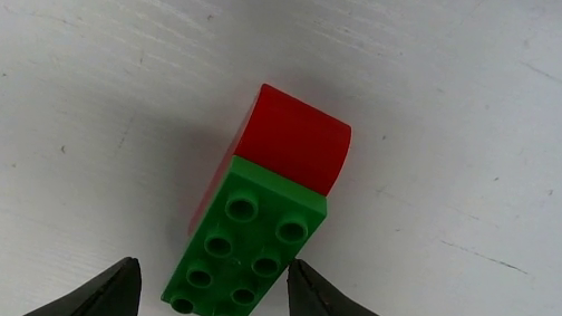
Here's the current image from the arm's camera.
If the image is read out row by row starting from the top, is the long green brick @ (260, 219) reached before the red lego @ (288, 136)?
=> no
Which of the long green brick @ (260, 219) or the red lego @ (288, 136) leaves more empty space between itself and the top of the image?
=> the long green brick
